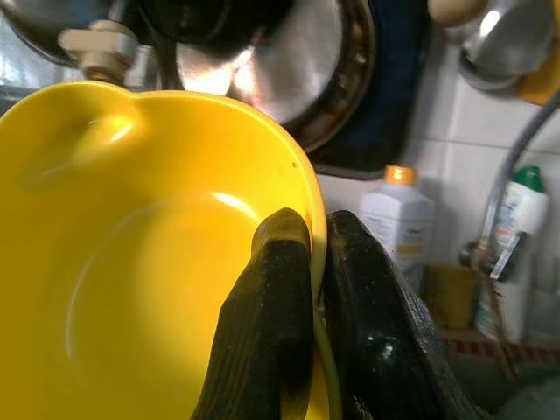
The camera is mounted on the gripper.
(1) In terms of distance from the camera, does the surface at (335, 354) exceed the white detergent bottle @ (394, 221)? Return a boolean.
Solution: False
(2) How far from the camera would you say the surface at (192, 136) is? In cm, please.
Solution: The camera is 13.1 cm from the surface at (192, 136).
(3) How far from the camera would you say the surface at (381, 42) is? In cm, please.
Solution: About 44.9 cm from the camera.
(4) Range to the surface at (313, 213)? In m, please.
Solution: It's 0.087 m away.
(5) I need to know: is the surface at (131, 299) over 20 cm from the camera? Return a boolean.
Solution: False
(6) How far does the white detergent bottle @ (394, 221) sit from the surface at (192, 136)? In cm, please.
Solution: That's roughly 35.1 cm.
